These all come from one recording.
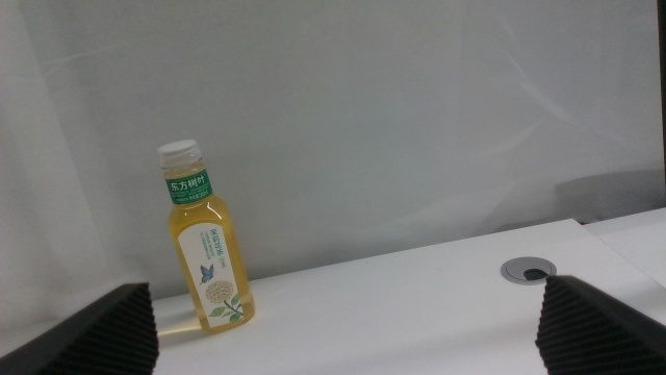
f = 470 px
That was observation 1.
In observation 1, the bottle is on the left.
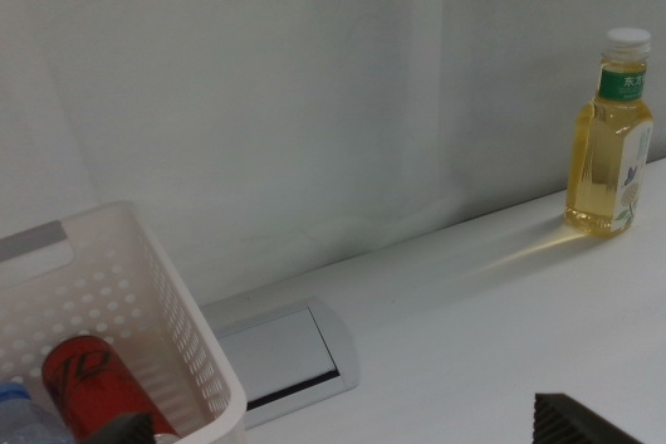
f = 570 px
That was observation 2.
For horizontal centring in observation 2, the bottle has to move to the left.
